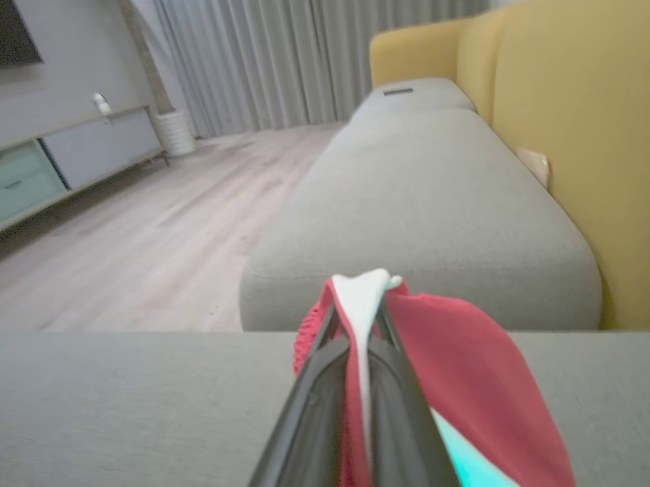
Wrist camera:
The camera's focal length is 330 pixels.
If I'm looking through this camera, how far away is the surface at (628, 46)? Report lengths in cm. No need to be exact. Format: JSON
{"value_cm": 41}
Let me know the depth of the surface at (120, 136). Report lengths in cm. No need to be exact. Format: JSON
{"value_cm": 249}
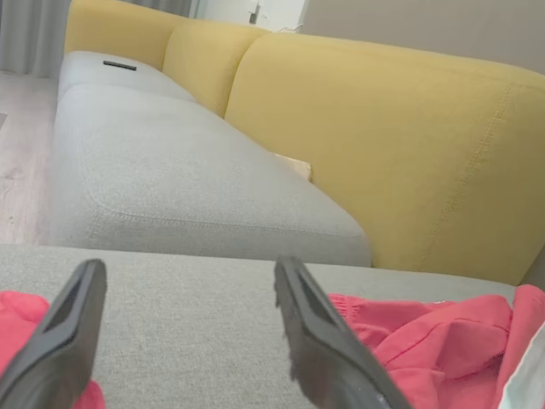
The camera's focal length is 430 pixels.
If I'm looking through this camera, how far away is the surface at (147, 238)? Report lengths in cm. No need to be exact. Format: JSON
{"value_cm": 62}
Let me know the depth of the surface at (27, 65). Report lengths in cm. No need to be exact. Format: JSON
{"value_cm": 313}
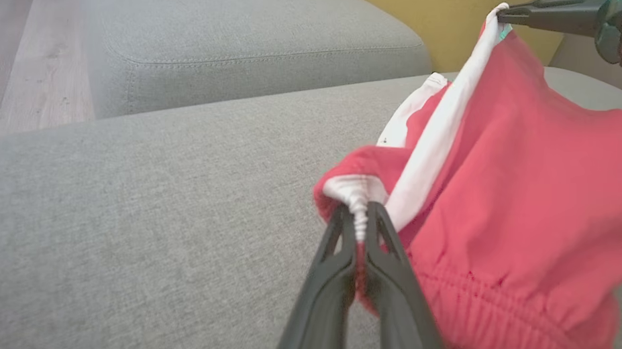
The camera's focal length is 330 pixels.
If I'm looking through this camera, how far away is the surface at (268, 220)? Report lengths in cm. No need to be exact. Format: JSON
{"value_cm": 17}
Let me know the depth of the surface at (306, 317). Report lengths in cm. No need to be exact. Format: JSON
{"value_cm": 7}
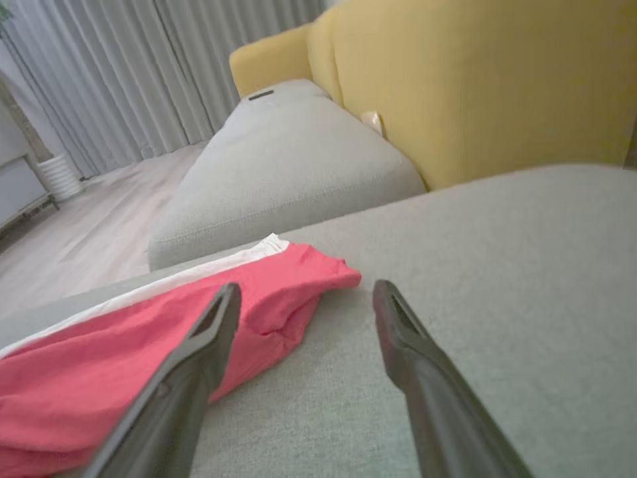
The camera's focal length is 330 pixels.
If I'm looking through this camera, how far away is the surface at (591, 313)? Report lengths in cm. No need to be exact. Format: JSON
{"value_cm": 20}
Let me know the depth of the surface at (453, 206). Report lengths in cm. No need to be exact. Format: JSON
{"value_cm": 37}
